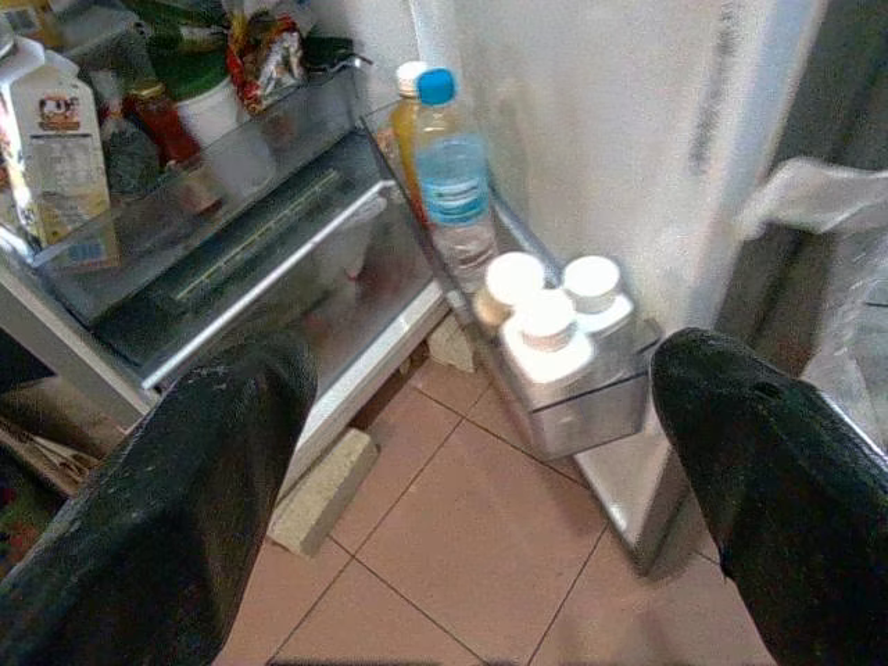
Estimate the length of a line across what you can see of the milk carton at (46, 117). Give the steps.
Actual size ~ 17.6 cm
Endpoints: (35, 43), (65, 235)
Size in the image = sqrt((65 - 35)**2 + (235 - 43)**2) = 194 px
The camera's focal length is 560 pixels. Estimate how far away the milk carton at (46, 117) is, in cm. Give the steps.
Distance from the camera = focal length * actual size / size in the image = 560 * 17.6 / 194 = 50.8 cm
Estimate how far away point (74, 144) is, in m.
0.541
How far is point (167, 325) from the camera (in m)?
0.640
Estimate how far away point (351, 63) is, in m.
0.707
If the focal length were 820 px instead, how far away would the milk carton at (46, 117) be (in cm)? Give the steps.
Distance from the camera = focal length * actual size / size in the image = 820 * 17.6 / 194 = 74.4 cm
